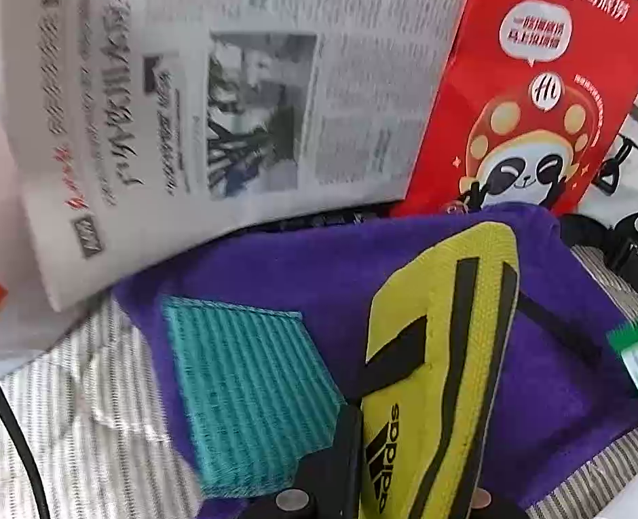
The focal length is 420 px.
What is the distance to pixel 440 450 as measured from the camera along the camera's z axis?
6.7 centimetres

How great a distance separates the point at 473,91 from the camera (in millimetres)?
273

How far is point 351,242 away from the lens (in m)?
0.300

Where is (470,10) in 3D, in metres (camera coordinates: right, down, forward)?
(0.091, -0.167, 0.225)

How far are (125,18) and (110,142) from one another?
66 millimetres

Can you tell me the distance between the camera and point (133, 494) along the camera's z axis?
0.184 metres

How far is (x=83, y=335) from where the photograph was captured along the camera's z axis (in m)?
0.251

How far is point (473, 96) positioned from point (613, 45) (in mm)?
153

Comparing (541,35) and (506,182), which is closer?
(541,35)

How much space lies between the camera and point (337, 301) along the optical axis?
0.288 m

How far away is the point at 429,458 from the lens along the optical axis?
67 mm

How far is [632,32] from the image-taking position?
0.826ft

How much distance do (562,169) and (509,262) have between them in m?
0.343

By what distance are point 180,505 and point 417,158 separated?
27.9 centimetres

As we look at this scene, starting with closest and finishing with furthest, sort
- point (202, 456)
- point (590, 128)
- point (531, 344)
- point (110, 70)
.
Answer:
point (202, 456) < point (110, 70) < point (531, 344) < point (590, 128)

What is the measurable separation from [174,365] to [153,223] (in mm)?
77

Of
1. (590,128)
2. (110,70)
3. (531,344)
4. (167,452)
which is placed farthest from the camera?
(590,128)

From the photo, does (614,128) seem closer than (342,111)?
No

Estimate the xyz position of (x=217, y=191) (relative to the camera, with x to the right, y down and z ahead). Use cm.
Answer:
(-6.3, -4.2, 25.2)

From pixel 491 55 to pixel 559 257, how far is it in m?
0.190

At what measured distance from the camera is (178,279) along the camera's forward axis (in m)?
0.252

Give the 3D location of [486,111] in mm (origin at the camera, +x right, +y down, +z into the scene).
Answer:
(123, -117, 287)

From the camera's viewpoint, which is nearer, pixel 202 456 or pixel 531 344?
pixel 202 456
